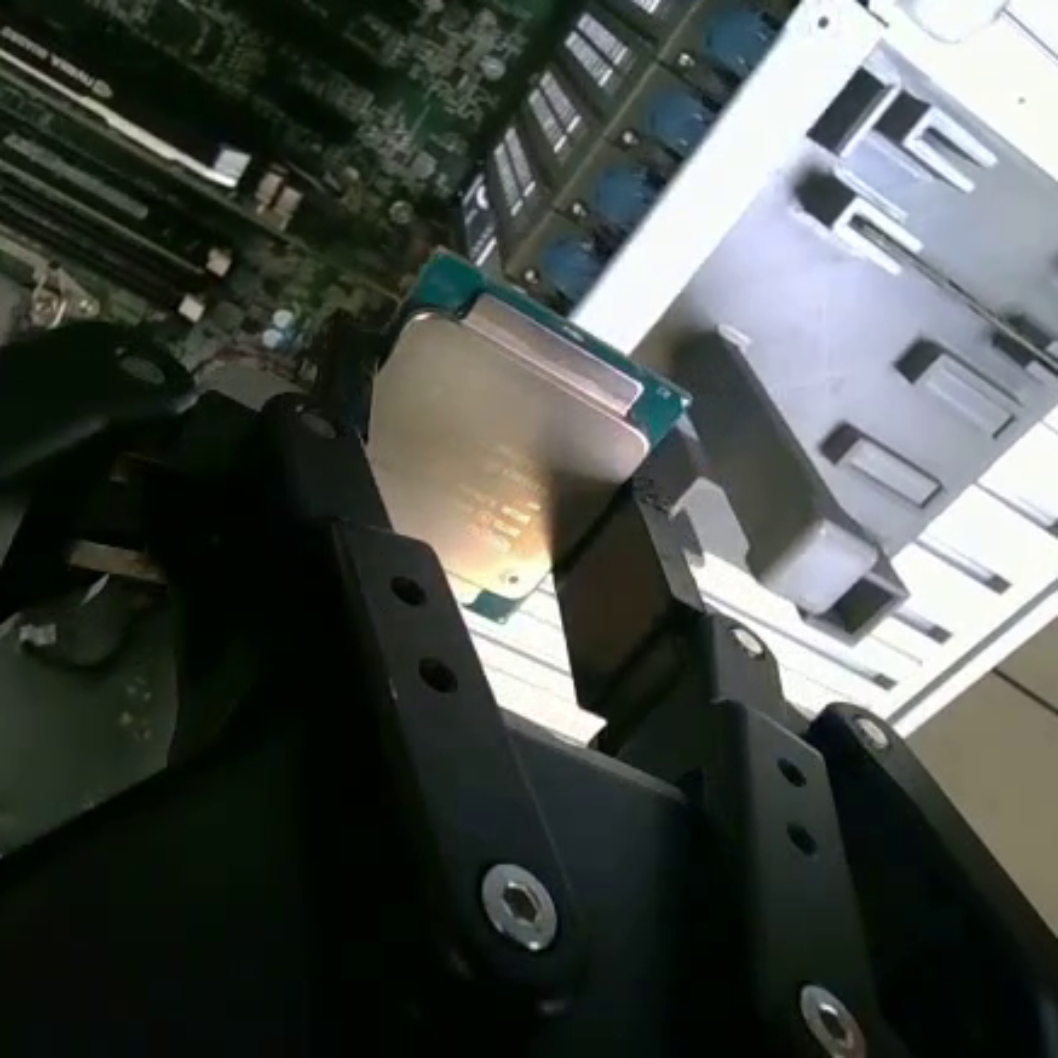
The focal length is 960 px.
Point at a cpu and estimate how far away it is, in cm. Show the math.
Pixel: (509, 441)
Opposite edges: (373, 376), (596, 511)
Size in pixels = sqrt((596 - 373)^2 + (511 - 376)^2) = 261 px
Real size: about 4.0 cm
Distance = focal length * real size / size in pixels = 960 * 4.0 / 261 = 14.7 cm
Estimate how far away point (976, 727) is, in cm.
178.9
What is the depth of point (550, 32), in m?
0.314
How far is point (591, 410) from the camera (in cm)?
13.9
